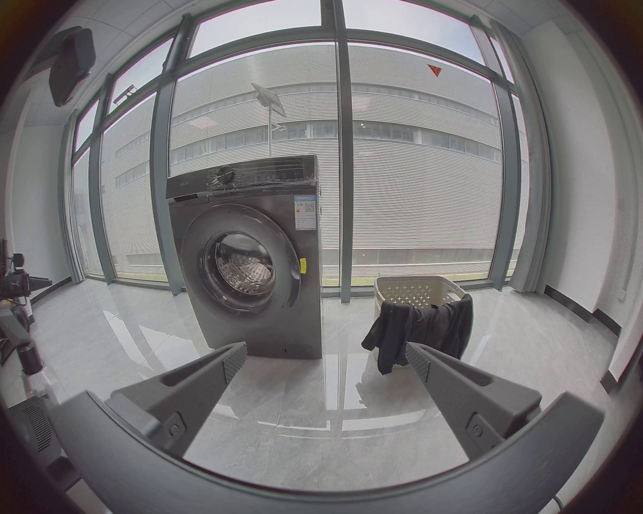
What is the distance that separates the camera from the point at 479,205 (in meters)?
1.10

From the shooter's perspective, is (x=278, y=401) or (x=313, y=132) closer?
(x=278, y=401)

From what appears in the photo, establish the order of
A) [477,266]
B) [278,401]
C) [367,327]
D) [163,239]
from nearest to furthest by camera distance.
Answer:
[278,401] < [367,327] < [163,239] < [477,266]

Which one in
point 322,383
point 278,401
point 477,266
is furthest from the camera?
point 477,266

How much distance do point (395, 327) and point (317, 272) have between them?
32.5 cm

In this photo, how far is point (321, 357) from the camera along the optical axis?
719 millimetres

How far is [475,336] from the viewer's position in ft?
2.44

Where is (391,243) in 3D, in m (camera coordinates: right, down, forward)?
(0.517, -0.103, 1.221)

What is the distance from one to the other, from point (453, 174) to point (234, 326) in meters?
1.70

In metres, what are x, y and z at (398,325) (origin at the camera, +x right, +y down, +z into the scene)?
(0.257, 0.231, 0.531)

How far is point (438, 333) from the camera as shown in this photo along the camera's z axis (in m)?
0.51

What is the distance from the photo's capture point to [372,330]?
1.893 ft

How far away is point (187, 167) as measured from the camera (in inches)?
42.17

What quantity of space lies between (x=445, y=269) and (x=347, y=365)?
1.17 meters

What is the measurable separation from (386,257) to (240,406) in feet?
4.06

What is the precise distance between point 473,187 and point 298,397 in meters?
1.78

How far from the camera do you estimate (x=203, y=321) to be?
0.68 m

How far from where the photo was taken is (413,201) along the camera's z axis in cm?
112.4

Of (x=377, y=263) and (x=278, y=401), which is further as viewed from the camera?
(x=377, y=263)

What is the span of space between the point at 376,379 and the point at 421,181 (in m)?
1.25

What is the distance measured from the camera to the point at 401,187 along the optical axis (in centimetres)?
109.7

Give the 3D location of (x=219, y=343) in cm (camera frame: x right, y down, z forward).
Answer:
(-49.1, 41.7, 71.6)

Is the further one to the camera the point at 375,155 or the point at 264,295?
the point at 375,155
